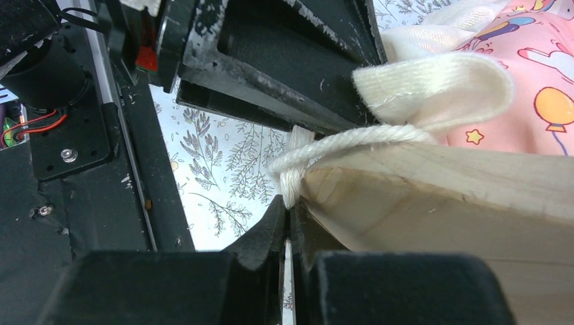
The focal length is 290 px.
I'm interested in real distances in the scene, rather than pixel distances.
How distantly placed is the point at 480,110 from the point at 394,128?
0.03 meters

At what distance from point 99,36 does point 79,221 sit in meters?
0.23

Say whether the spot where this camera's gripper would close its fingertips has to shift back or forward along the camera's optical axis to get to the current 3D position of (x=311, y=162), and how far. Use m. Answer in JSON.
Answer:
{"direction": "back", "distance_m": 0.036}

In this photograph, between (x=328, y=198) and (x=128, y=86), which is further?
(x=128, y=86)

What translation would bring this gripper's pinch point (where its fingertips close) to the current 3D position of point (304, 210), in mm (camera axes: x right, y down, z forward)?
(7, 0, -31)

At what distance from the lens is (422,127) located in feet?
0.30

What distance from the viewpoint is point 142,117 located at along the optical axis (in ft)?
1.06

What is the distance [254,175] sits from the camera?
11.51 inches

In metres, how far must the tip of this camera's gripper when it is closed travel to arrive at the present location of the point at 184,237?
0.16

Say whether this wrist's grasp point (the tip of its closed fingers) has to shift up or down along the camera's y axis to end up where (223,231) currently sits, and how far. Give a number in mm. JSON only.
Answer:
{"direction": "down", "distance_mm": 43}

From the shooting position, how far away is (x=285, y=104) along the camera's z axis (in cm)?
8.0

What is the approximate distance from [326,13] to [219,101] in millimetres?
62

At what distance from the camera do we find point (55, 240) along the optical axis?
0.26 m

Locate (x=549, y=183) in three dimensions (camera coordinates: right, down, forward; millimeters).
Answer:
(46, 3, 51)

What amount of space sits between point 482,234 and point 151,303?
0.06 metres

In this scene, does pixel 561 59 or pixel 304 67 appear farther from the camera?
pixel 561 59

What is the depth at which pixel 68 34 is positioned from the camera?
0.34m

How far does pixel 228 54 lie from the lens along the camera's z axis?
0.238 feet

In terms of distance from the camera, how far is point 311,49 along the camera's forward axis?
8.6 cm

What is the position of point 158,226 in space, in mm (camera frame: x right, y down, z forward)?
(-125, 58, 277)

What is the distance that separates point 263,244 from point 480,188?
56 millimetres

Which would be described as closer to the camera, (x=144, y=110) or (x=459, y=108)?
(x=459, y=108)

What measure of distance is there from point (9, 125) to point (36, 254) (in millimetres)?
149

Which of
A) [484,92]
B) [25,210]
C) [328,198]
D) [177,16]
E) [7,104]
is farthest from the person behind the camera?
[7,104]

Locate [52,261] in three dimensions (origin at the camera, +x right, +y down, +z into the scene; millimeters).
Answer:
(-204, 82, 249)

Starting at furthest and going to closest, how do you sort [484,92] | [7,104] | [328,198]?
1. [7,104]
2. [328,198]
3. [484,92]

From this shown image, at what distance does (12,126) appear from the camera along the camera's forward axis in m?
0.30
